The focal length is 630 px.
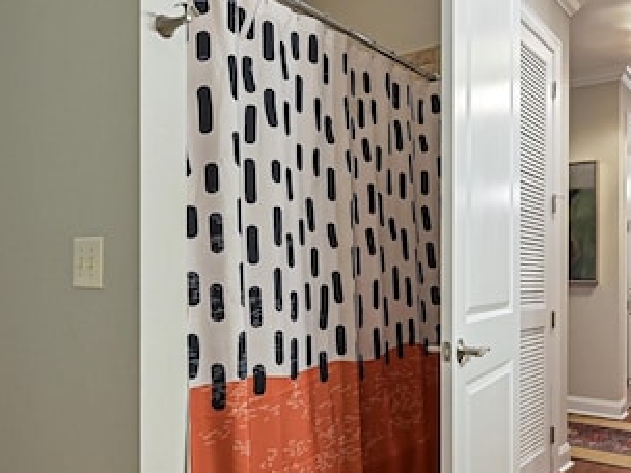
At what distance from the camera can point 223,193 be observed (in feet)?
5.16

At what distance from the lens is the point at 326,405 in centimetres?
190

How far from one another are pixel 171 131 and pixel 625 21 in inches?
140

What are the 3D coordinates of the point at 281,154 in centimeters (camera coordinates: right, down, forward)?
(-10, -23, 180)

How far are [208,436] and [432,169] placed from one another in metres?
1.52

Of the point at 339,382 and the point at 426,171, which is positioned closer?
the point at 339,382

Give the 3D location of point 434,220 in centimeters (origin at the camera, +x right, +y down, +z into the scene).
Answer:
(50, -6, 261)

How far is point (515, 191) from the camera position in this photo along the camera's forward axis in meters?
2.27

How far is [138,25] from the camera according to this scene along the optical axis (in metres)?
1.33

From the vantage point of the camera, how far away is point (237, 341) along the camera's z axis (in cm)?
160

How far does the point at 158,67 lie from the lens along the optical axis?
1.35 metres

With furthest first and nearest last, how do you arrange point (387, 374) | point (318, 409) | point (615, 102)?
point (615, 102) → point (387, 374) → point (318, 409)

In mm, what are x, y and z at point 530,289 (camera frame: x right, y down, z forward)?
(1072, 269, 3129)

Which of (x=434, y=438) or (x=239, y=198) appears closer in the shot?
(x=239, y=198)

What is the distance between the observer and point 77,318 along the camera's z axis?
1.44 meters

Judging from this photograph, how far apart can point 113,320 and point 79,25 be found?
689 millimetres

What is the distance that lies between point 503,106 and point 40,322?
1.58 metres

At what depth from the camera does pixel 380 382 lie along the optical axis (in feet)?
7.20

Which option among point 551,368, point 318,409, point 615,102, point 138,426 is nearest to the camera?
point 138,426

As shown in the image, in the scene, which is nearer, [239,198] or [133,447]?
[133,447]

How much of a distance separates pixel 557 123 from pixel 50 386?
9.59 ft

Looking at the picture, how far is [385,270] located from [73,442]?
1213 mm

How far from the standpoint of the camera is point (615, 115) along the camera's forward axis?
4832 mm
